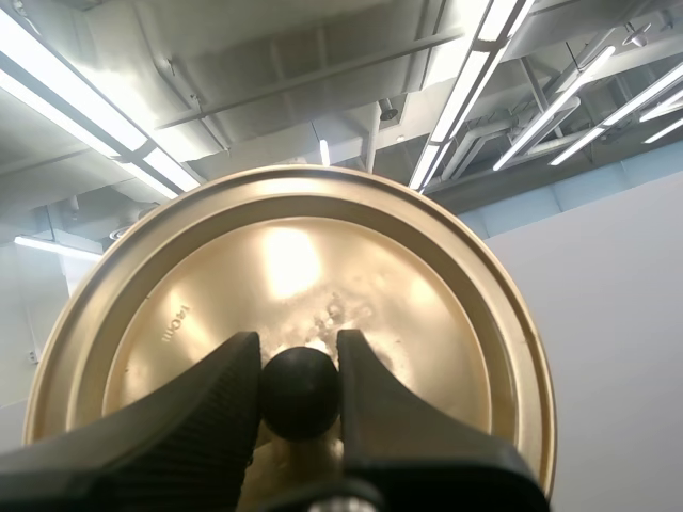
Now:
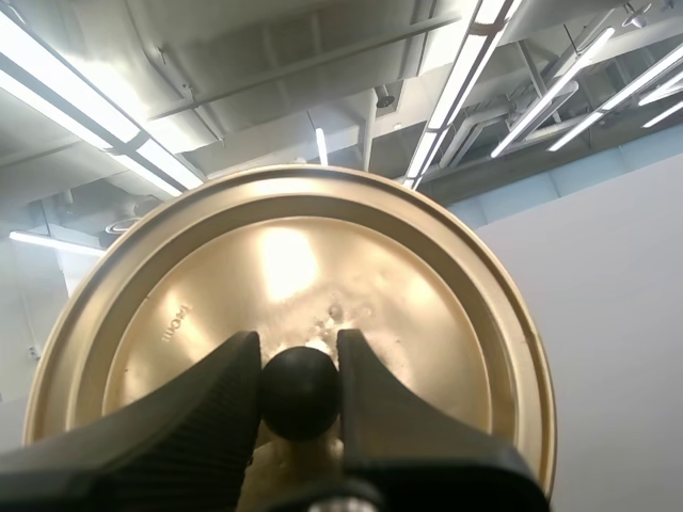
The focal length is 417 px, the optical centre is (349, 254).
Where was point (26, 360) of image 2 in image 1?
[26, 364]
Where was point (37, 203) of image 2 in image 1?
[43, 209]
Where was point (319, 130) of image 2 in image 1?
[323, 141]
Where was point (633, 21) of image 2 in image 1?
[633, 40]
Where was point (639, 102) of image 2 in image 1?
[640, 119]
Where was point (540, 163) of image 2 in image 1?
[542, 177]
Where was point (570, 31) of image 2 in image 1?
[572, 48]
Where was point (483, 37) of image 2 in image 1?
[486, 54]
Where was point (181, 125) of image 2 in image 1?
[188, 134]
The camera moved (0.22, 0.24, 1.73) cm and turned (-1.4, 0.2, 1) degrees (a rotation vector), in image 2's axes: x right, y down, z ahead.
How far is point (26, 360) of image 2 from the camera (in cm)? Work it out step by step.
Match in image 1: (26, 364)
Lens distortion: small
Corrected for the turn = (26, 364) rotated by (1.4, -0.2, -1) degrees = (28, 359)
Shift in x = 28 - 26 = 2 px, too small to triangulate
Estimated depth ≈ 324.1 cm
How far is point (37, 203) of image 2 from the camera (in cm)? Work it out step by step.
Match in image 1: (43, 209)
Lens distortion: small
Corrected for the turn = (43, 209) rotated by (1.4, -0.2, -1) degrees = (39, 204)
Shift in x = 39 - 37 = 2 px, too small to triangulate
Estimated depth ≈ 306.4 cm
